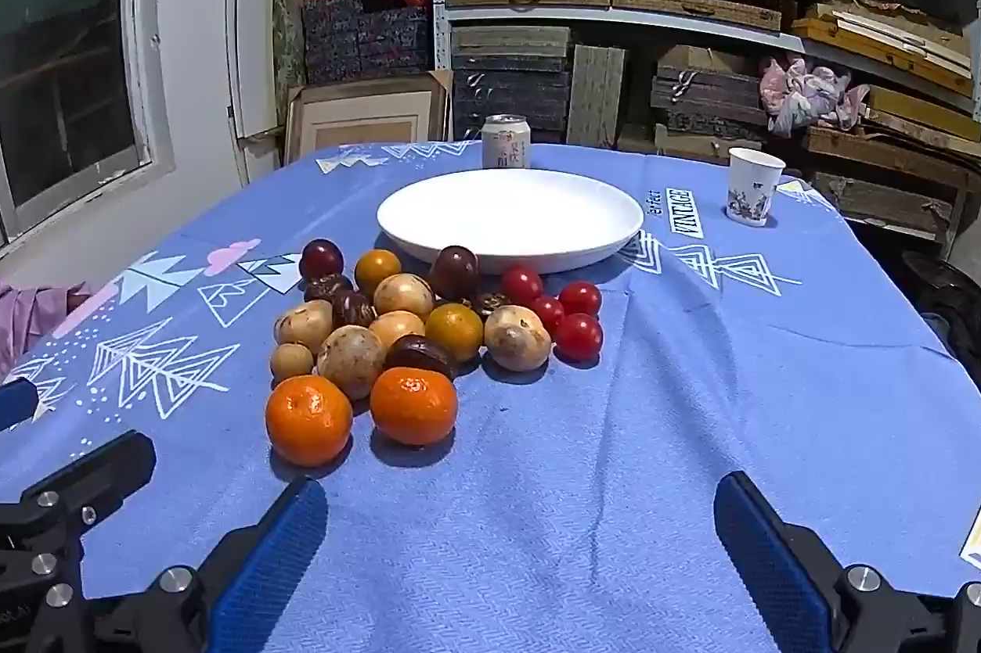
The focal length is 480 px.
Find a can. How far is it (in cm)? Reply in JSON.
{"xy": [506, 141], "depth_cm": 58.8}
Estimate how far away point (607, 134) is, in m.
1.474
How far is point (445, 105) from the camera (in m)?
1.422
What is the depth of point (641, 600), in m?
0.174
